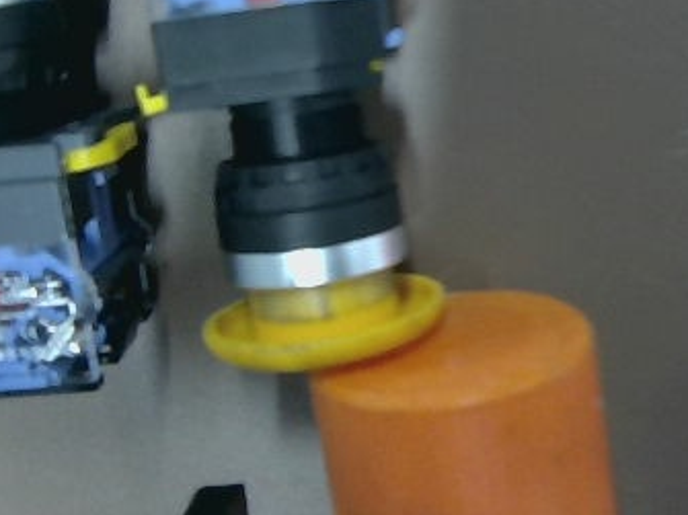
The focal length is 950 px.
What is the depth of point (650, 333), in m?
0.178
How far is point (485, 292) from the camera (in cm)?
17.3
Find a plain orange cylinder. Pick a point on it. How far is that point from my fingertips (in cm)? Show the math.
Where the fingertips would meet: at (531, 500), depth ≈ 16.0 cm
Plain orange cylinder: at (467, 458), depth ≈ 14.0 cm
Forward = object depth − fingertip depth = 14.0 − 16.0 = -2.0 cm
Right of the fingertips ≈ -1.1 cm
Down from the fingertips ≈ -1.4 cm
Total distance = √(forward² + right² + down²) = √((-2.0)² + (-1.1)² + (-1.4)²) = 2.7 cm
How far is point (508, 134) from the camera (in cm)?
17.0
